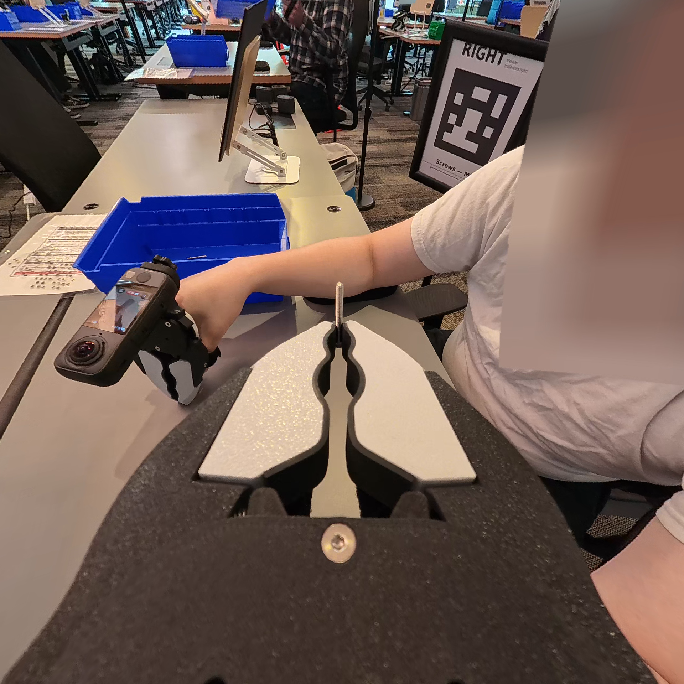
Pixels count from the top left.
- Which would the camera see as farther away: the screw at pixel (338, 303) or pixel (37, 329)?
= pixel (37, 329)
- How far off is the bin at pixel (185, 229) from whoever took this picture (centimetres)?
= 57.4
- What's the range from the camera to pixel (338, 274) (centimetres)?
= 45.1
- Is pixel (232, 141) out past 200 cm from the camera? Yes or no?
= No
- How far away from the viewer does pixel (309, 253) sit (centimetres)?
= 42.8
